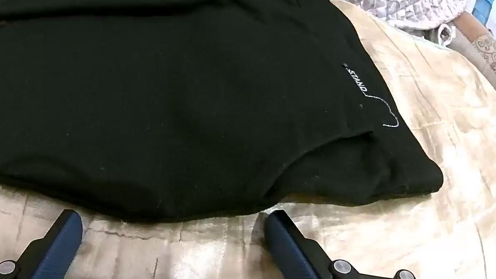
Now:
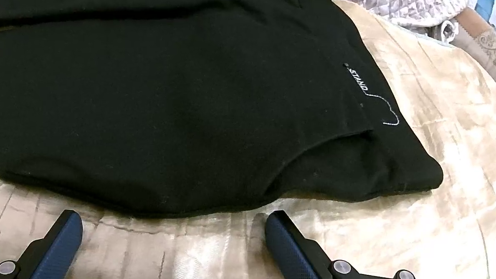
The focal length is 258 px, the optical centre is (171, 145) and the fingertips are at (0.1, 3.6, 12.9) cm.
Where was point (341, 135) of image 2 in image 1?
[341, 136]
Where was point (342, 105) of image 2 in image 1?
[342, 106]
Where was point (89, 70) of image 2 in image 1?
[81, 67]
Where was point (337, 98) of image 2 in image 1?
[337, 99]
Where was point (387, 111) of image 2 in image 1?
[387, 112]
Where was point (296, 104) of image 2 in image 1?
[294, 104]
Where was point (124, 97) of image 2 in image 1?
[117, 96]
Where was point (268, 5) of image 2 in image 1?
[266, 4]
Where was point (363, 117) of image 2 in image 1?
[363, 118]
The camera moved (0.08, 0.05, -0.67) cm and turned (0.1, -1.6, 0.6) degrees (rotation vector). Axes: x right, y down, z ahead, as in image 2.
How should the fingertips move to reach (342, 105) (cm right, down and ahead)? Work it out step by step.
Match in image 1: (342, 106)
Lens distortion: significant, but it mostly cancels in the depth
With the camera's turn undone = (342, 106) rotated by (-0.1, 1.6, -0.6) degrees = (352, 104)
Parallax in x = 352 − 342 = 10 px
Pixels from centre = 352 − 171 = 181 px
Depth = (focal length × move right − pixels from centre × move ahead) ÷ parallax = (258 × 0.08 − 181 × (-0.67)) ÷ 10 = (20.64 − (-121.27)) ÷ 10 = 141.91 ÷ 10 = 14.2 cm
Right of the camera ≈ 11.3 cm
Down from the camera ≈ -2.6 cm
From the fingertips = (right, down, depth) − fingertips = (11.3, -2.6, 14.2) − (0.1, 3.6, 12.9) = (11.2, -6.2, 1.3) cm
Would the fingertips close on that exact spot? no
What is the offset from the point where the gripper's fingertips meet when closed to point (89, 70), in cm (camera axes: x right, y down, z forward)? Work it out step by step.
Match in image 1: (81, 67)
Lens distortion: small
With the camera's turn undone = (81, 67) rotated by (-0.1, 1.6, -0.6) degrees = (88, 69)
Parallax in x = 88 − 89 = -1 px, too small to triangulate
Estimated depth ≈ 17.9 cm
Right of the camera ≈ -6.1 cm
Down from the camera ≈ -5.6 cm
From the fingertips = (right, down, depth) − fingertips = (-6.1, -5.6, 17.9) − (0.1, 3.6, 12.9) = (-6.2, -9.2, 5.0) cm
Would the fingertips close on that exact spot? no
